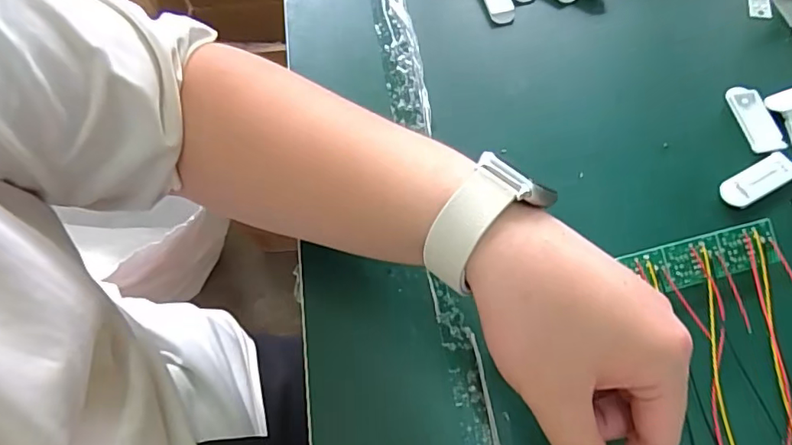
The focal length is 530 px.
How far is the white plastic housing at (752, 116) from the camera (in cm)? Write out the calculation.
Endpoints: (737, 87), (771, 152)
Physical size ≈ 5.2 cm
Size in pixels = √((771 − 737)² + (152 − 87)²) = 73 px
Depth = focal length × physical size / size in pixels = 530 × 5.2 / 73 = 37.8 cm
